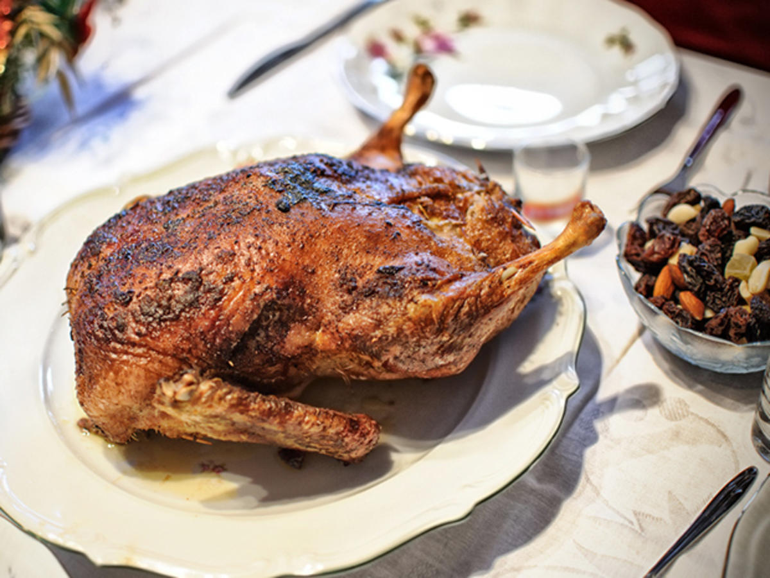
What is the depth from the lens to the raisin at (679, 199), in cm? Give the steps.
Opposite edges: (662, 213), (701, 196)
Real span across the view: about 2.9 cm
Span in pixels = sqrt((701 - 662)^2 + (213 - 196)^2) = 43 px
Focal length: about 1060 px
Distance from the camera = focal length * real span / span in pixels = 1060 * 2.9 / 43 = 71.5 cm
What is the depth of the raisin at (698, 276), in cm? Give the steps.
Opposite edges: (679, 257), (721, 288)
Real span across the view: about 3.2 cm
Span in pixels = sqrt((721 - 679)^2 + (288 - 257)^2) = 52 px
Distance from the camera = focal length * real span / span in pixels = 1060 * 3.2 / 52 = 65.2 cm
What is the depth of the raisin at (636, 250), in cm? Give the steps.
Opposite edges: (637, 223), (635, 269)
Real span across the view: about 3.0 cm
Span in pixels = sqrt((637 - 635)^2 + (269 - 223)^2) = 46 px
Distance from the camera = focal length * real span / span in pixels = 1060 * 3.0 / 46 = 69.1 cm
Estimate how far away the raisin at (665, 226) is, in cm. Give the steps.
Opposite edges: (647, 229), (678, 226)
Real span across the view: about 2.1 cm
Span in pixels = sqrt((678 - 647)^2 + (229 - 226)^2) = 31 px
Distance from the camera = focal length * real span / span in pixels = 1060 * 2.1 / 31 = 71.8 cm
